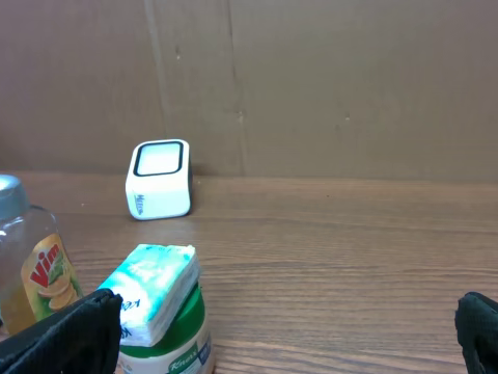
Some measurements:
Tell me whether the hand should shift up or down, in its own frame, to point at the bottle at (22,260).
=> To aim directly at the bottle at (22,260), the end effector must shift, in its own frame, down.
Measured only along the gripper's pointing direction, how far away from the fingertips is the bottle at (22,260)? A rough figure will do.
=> The forward offset of the bottle at (22,260) from the gripper's fingertips along the gripper's pointing direction is 13 cm.
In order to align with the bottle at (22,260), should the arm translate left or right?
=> The side of the gripper that the bottle at (22,260) is on is the left.
